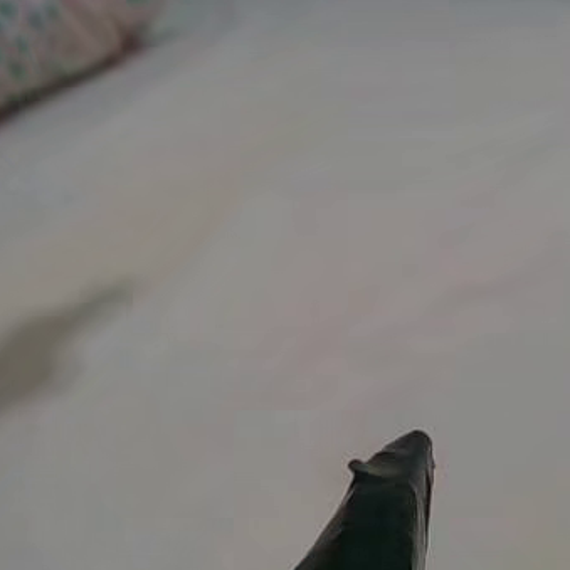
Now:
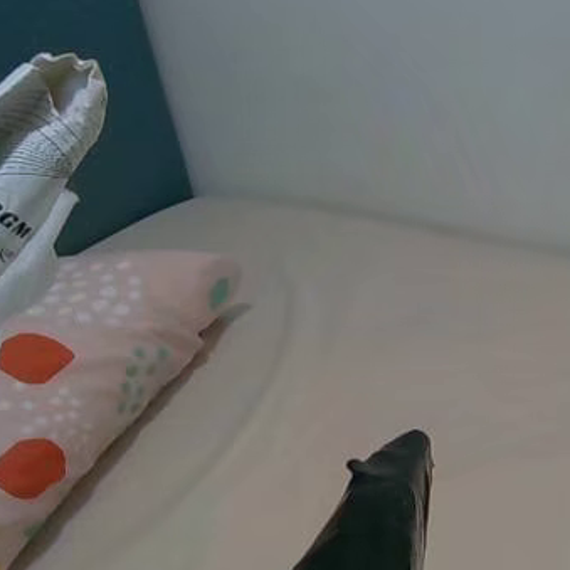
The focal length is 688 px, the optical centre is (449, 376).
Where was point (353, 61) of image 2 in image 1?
out of view
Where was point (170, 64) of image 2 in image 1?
out of view
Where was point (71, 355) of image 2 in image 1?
out of view
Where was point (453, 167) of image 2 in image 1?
out of view
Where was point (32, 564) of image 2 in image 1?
out of view
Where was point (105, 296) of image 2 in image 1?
out of view
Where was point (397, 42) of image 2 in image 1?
out of view
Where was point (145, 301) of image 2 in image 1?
out of view
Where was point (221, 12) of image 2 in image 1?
out of view
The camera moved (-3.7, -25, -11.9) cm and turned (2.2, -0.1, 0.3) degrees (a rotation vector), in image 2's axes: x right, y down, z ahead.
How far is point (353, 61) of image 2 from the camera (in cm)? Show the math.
Match in image 1: out of view, so can't triangulate
Depth ~ 93.4 cm
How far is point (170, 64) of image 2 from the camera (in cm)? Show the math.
Match in image 1: out of view, so can't triangulate
Depth ~ 110.6 cm
